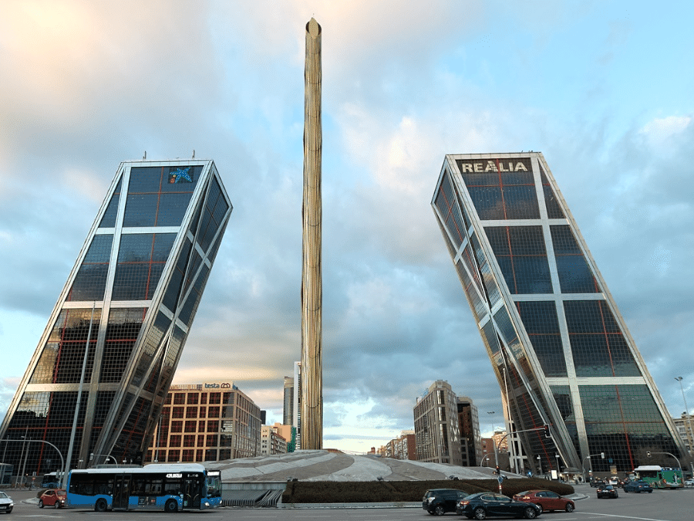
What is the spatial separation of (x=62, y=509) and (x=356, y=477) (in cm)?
2079

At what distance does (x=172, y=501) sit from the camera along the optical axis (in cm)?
3079

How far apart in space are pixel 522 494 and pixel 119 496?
79.2 ft

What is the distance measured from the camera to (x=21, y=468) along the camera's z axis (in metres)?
75.9

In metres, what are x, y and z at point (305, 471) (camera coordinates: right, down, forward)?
(-3.38, 17.01, 41.69)

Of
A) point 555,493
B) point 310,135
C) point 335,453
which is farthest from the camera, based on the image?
point 310,135

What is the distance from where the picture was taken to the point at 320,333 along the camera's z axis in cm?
6392

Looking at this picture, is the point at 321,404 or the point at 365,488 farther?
the point at 321,404

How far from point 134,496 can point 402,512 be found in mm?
16264

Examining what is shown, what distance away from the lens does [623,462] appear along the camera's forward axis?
80.8 m

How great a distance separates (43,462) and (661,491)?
81.3 m

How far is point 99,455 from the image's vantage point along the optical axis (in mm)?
77217

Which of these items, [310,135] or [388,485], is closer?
[388,485]

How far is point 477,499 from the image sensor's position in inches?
1050

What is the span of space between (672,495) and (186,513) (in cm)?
3898

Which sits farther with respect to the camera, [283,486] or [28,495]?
[28,495]

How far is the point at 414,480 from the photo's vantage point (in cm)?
3992

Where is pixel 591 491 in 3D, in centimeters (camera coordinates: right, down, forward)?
(2567, 2423, 5570)

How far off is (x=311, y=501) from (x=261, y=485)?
16.6ft

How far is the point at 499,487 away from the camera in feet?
128

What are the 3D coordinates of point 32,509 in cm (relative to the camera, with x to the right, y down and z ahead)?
(-2104, 1658, 3379)

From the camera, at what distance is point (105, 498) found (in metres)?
31.4

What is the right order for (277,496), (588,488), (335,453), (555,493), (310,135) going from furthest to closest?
(310,135) > (588,488) > (335,453) > (277,496) > (555,493)
